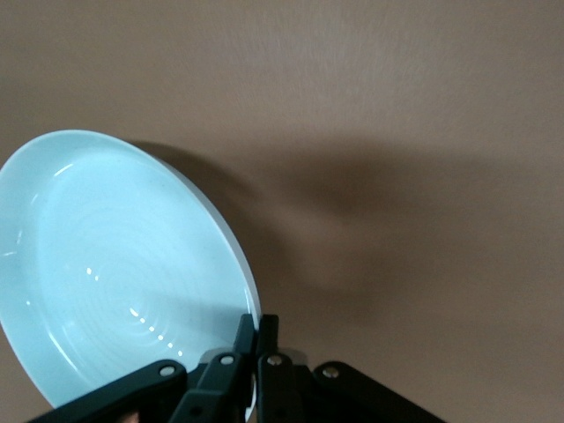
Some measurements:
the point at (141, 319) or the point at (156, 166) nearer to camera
the point at (156, 166)

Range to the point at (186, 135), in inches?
7.4 inches

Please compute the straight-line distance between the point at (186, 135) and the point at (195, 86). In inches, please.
1.0 inches

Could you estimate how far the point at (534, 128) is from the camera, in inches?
6.2 inches

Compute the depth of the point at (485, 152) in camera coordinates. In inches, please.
6.5 inches

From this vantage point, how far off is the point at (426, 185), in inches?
6.8 inches

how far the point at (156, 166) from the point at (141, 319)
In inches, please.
3.8 inches

